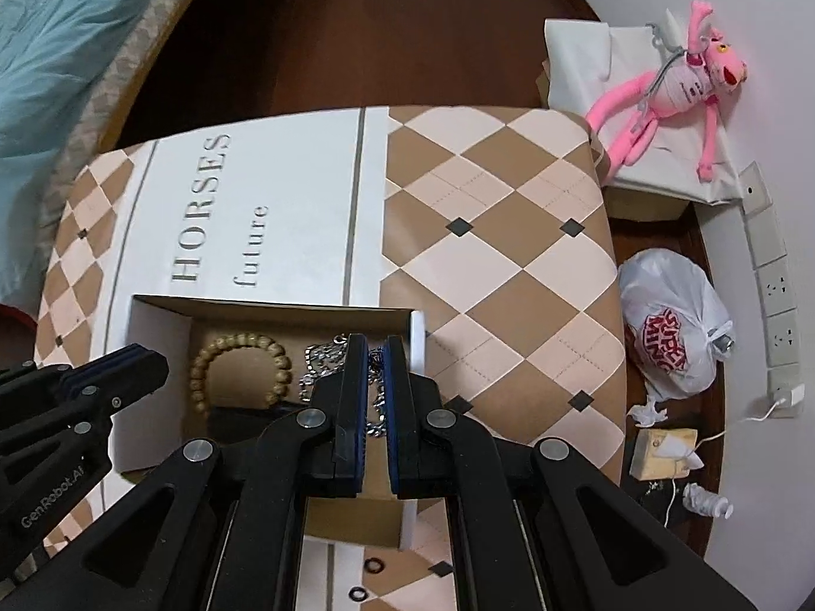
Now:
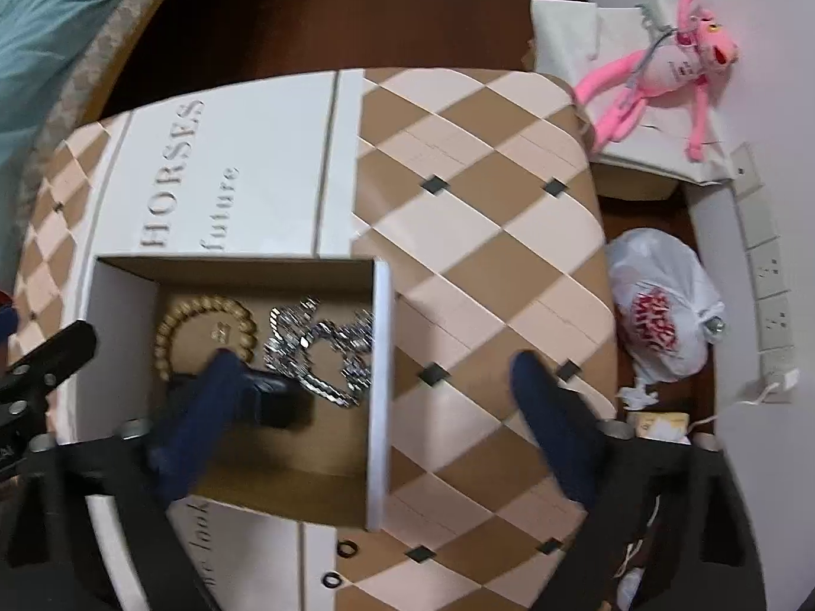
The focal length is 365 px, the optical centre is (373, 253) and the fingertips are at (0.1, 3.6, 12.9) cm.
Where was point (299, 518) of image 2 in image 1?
[336, 539]
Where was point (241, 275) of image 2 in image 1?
[275, 314]
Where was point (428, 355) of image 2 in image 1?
[454, 388]
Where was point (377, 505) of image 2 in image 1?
[410, 528]
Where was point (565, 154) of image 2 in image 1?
[581, 193]
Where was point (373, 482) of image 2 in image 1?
[407, 507]
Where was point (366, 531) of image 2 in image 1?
[399, 550]
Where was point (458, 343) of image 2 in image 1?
[481, 377]
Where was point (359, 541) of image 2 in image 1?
[385, 558]
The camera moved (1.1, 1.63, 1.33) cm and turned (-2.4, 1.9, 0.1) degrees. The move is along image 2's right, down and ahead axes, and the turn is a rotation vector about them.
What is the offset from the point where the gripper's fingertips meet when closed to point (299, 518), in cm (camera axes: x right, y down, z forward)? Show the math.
Match in image 1: (336, 539)
Lens distortion: too large to triangulate
Depth ≈ 12.4 cm
Right of the camera ≈ -3.2 cm
Down from the camera ≈ 11.4 cm
From the fingertips = (right, down, depth) − fingertips = (-3.2, 11.4, 12.4) − (0.1, 3.6, 12.9) = (-3.3, 7.8, -0.5) cm
Is that point where the fingertips would close? no
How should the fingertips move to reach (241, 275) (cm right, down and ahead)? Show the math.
Match in image 1: (275, 314)
Lens distortion: too large to triangulate
Depth ≈ 19.1 cm
Right of the camera ≈ -7.2 cm
Down from the camera ≈ 1.2 cm
From the fingertips = (right, down, depth) − fingertips = (-7.2, 1.2, 19.1) − (0.1, 3.6, 12.9) = (-7.3, -2.4, 6.2) cm
Is that point where the fingertips would close? no
